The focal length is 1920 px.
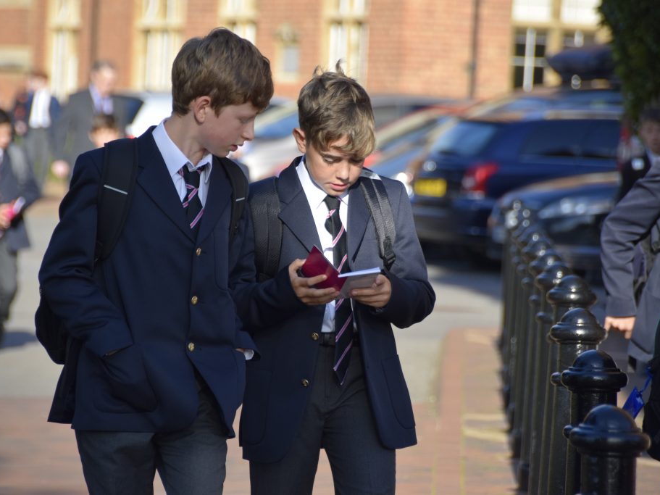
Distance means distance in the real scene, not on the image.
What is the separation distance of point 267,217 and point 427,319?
11.0 m

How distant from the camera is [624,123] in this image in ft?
44.7

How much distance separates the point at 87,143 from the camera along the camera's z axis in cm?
1741

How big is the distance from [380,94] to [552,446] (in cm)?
2692

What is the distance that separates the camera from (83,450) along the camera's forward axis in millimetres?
4880

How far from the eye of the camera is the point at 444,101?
30.6 meters

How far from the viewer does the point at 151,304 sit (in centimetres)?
481

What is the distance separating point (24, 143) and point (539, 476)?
2730 centimetres

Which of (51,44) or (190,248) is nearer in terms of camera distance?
(190,248)

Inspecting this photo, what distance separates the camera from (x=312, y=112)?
5.23 metres

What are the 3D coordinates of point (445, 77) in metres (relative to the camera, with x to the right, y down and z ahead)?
(2.42, -3.54, 40.22)

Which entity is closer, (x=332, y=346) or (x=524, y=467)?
(x=332, y=346)

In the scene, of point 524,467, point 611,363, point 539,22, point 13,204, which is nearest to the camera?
point 611,363

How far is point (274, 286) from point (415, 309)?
1.36ft

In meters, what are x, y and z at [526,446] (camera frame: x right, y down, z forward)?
(0.88, 0.89, 8.59)

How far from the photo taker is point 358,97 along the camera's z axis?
5.26 m

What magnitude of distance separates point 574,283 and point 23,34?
50.0 meters

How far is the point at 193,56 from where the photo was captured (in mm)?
4853

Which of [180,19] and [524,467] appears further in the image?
[180,19]

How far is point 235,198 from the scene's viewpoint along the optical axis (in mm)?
5147

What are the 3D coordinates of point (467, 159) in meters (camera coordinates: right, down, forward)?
(1.53, -0.98, 21.33)

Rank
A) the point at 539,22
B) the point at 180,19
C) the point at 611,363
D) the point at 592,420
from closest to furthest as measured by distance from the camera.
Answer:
the point at 592,420 → the point at 611,363 → the point at 539,22 → the point at 180,19

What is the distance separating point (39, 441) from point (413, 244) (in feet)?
16.4
